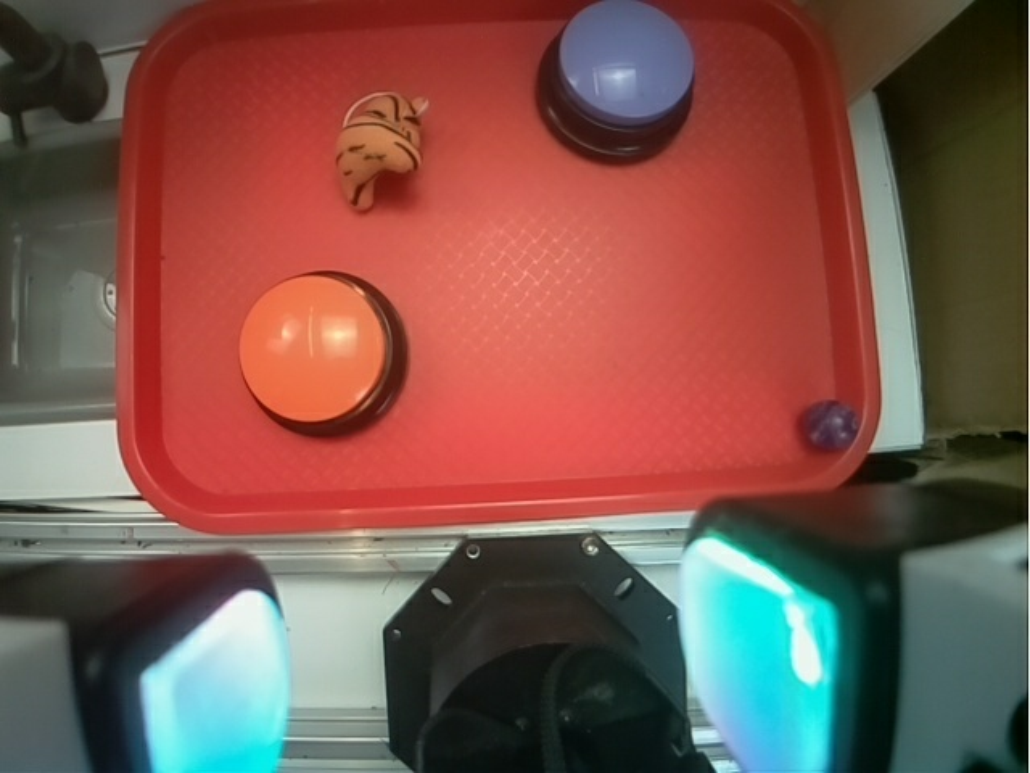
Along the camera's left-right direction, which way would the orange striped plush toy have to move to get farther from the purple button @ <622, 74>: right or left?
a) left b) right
a

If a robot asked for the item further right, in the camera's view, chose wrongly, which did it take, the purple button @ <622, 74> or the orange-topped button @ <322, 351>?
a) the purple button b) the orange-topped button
b

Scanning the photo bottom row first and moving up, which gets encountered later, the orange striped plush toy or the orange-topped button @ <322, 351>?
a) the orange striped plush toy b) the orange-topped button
a

